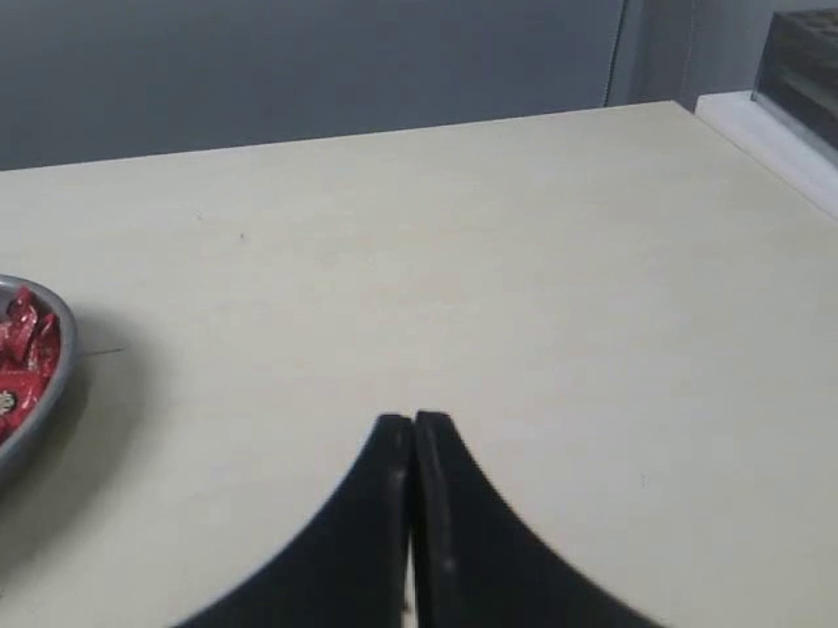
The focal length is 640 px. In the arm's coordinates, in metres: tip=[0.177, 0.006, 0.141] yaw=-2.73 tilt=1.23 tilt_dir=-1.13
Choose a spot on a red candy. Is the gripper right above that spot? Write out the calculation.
Red candy: at (30, 336)
Spot straight below the gripper: below the picture
Error right in the picture ≈ -0.229 m
Error up in the picture ≈ 0.195 m
Picture right, in the arm's axes = (cos(yaw), sin(yaw)) = (cos(-2.73), sin(-2.73)) = (-0.916, -0.400)
Picture up, in the arm's axes = (-sin(yaw), cos(yaw)) = (0.400, -0.916)
Move = error right · picture right + error up · picture up = -0.229 · (-0.916, -0.400) + 0.195 · (0.400, -0.916) = (0.288, -0.087) m
Target = tip + move = (0.177, 0.006) + (0.288, -0.087) = (0.465, -0.081) m
Distance to move = √(0.288² + (-0.087)²) = 0.301 m
Lined up (within 0.02 m)? 0.301 ≥ 0.02, so no
